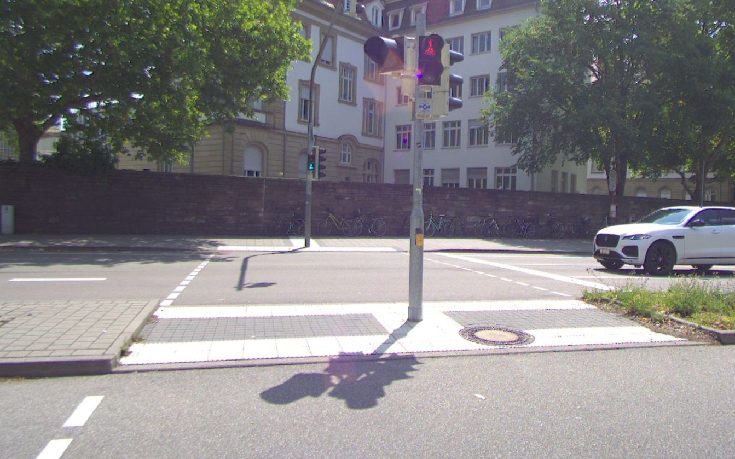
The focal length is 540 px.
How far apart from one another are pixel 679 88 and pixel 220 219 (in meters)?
21.8

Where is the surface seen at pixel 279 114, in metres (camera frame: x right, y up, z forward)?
(-6.00, 7.60, 36.75)

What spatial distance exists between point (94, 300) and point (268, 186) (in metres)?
15.8

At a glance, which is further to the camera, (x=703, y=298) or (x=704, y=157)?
(x=704, y=157)

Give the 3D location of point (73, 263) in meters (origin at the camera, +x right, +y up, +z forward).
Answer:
(-6.16, -0.68, 11.62)

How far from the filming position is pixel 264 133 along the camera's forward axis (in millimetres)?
35873

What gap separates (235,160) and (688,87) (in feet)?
83.7

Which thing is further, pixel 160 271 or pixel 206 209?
pixel 206 209

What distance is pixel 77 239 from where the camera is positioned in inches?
701

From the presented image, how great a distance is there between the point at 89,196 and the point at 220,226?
470 centimetres

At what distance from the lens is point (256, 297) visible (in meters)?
7.43

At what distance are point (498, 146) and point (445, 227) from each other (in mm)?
15592

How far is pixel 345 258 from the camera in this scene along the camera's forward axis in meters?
13.9

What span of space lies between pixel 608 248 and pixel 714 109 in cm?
1648

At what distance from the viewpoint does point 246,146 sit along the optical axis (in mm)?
35411

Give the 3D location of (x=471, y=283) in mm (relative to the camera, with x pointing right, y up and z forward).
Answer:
(1769, -872, 9139)

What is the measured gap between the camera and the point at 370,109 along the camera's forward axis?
44452mm

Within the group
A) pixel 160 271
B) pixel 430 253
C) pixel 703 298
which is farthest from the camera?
pixel 430 253

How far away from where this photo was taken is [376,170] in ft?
149

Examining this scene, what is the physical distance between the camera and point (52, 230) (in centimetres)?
1970

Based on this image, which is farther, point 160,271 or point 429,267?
point 429,267

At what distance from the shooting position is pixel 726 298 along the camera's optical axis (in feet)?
23.0

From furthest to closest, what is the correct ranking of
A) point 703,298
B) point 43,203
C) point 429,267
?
point 43,203 → point 429,267 → point 703,298
